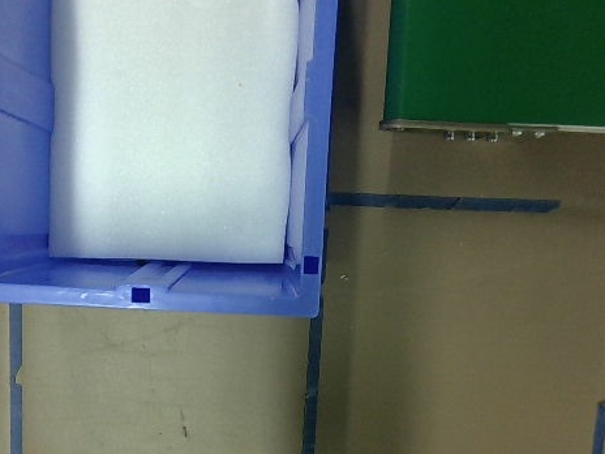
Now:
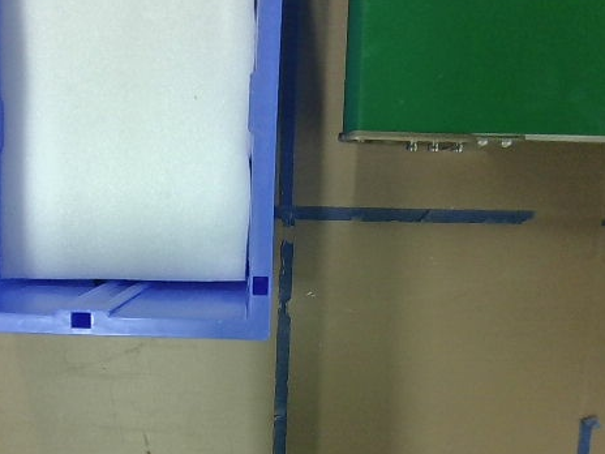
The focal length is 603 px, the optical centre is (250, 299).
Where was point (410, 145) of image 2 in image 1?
[447, 134]
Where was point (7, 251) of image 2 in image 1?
[55, 230]
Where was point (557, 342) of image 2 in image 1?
[579, 327]
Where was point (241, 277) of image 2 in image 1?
[279, 259]
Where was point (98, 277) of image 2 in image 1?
[142, 257]
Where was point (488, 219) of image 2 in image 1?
[516, 208]
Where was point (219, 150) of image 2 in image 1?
[262, 137]
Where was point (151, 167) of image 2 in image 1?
[196, 152]
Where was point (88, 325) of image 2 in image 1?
[147, 300]
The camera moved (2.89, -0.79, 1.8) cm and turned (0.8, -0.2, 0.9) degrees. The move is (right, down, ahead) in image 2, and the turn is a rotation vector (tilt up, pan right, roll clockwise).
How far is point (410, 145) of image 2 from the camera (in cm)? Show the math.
Same point in image 1: (447, 134)
Lens distortion: small
Corrected for the turn = (447, 134) rotated by (-0.8, 0.2, -0.9) degrees = (446, 140)
Shift in x = 446 − 410 = 36 px
Pixels from centre = 446 − 250 = 196 px
Depth = (focal length × move right − pixels from centre × move ahead) ÷ shift = (603 × 2.89 − 196 × 1.8) ÷ 36 = (1742.67 − 352.8) ÷ 36 = 1389.87 ÷ 36 = 38.6 cm
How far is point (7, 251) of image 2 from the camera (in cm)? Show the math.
Same point in image 1: (55, 230)
Lens distortion: small
Corrected for the turn = (55, 230) rotated by (-0.8, 0.2, -0.9) degrees = (57, 242)
Shift in x = 57 − 7 = 50 px
Pixels from centre = 57 − 250 = -193 px
Depth = (focal length × move right − pixels from centre × move ahead) ÷ shift = (603 × 2.89 − (-193) × 1.8) ÷ 50 = (1742.67 − (-347.4)) ÷ 50 = 2090.07 ÷ 50 = 41.8 cm
